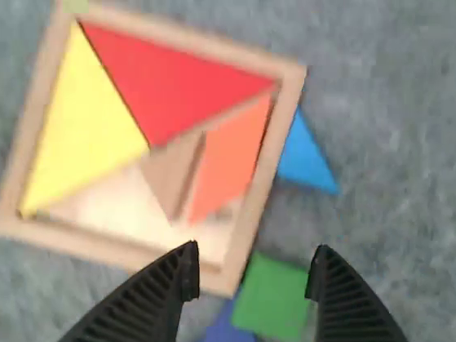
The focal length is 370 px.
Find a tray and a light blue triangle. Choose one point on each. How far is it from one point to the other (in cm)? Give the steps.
Tray: at (281, 139), depth ≈ 19.1 cm
Light blue triangle: at (305, 159), depth ≈ 19.2 cm
Offset in the image plane ≈ 1.7 cm
Depth offset = 19.2 − 19.1 = 0.1 cm
Total distance = √(offset in the image plane² + depth offset²) = √(1.7² + 0.1²) = 1.7 cm
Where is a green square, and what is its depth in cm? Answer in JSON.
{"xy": [272, 296], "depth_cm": 19.0}
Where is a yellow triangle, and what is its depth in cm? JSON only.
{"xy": [81, 131], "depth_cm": 19.1}
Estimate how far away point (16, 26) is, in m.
0.20
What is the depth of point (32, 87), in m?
0.19
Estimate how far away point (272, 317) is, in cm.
19.1
